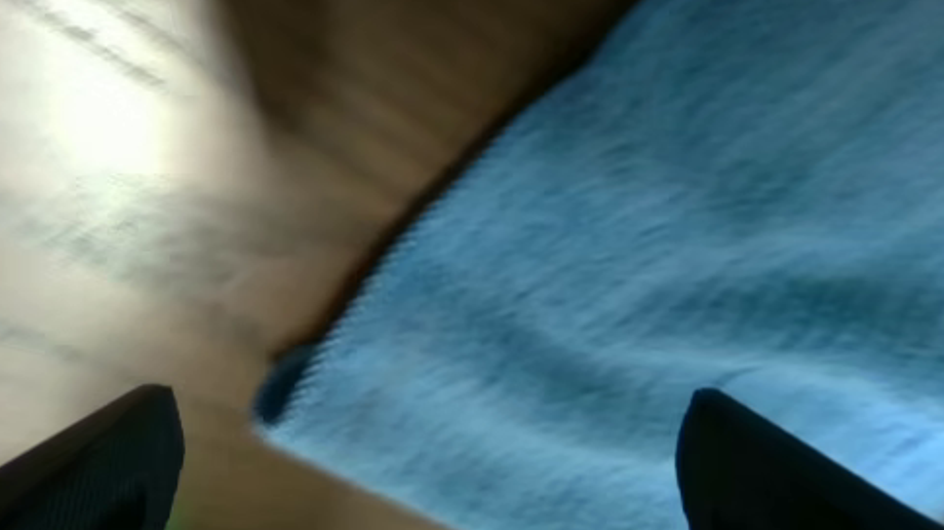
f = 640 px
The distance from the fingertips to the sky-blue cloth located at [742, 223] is 113 millimeters.
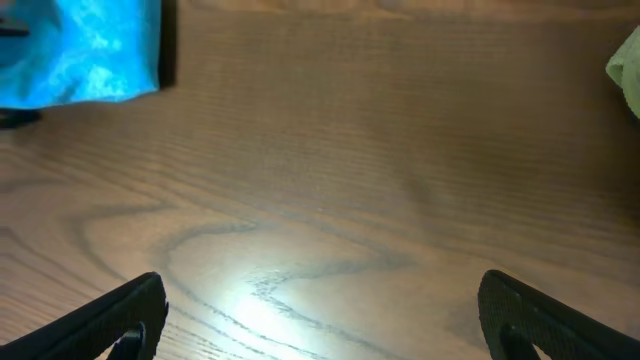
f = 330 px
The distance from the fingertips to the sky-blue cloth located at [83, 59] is 299 millimeters.
